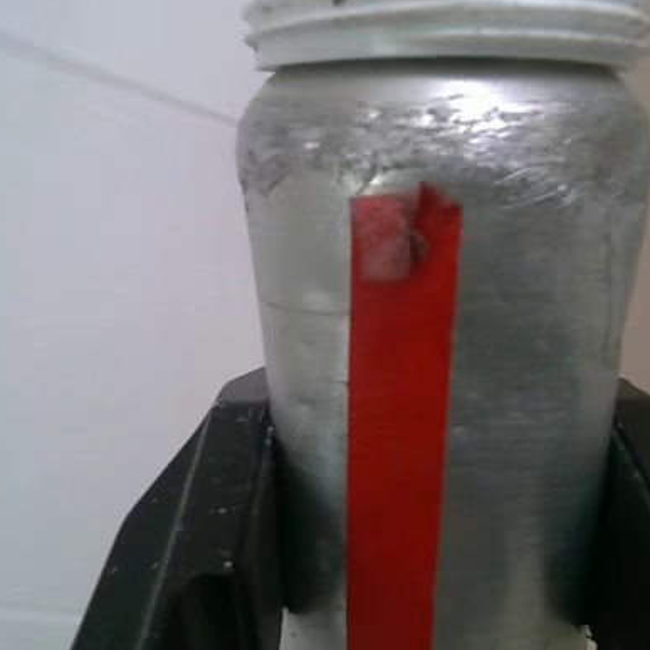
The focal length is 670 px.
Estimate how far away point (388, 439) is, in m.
0.062
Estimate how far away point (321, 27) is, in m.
0.061
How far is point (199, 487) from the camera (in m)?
0.067
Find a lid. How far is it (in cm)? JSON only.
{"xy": [435, 7], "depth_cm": 5.7}
